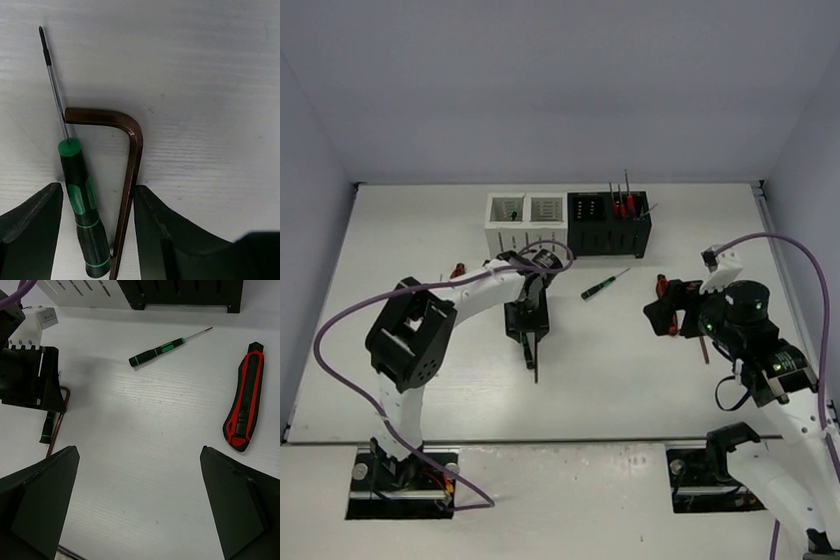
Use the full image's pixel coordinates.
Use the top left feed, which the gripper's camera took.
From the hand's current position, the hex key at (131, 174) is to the right.
